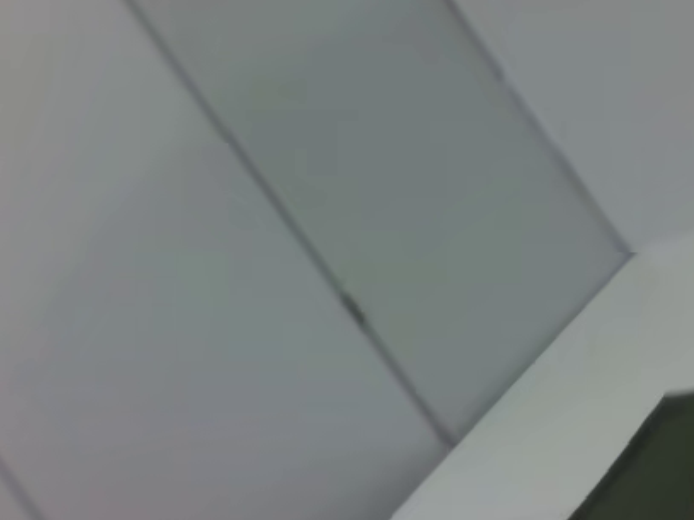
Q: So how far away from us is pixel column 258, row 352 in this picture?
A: 117.2 cm
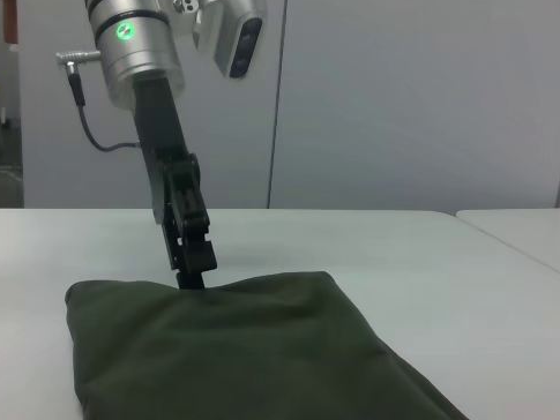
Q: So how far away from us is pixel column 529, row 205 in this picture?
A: 98.8 cm
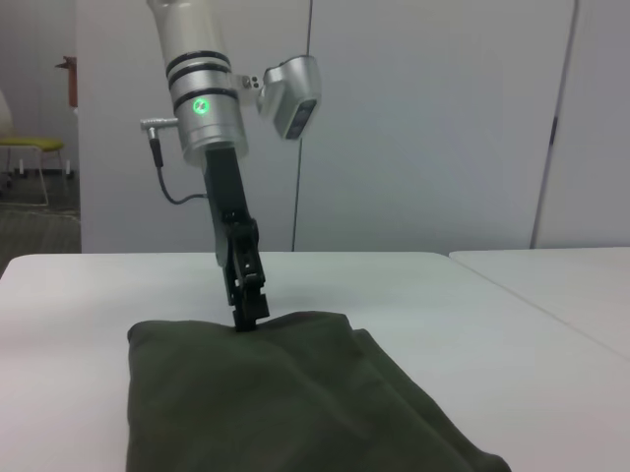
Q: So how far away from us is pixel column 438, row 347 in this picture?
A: 57.1 cm
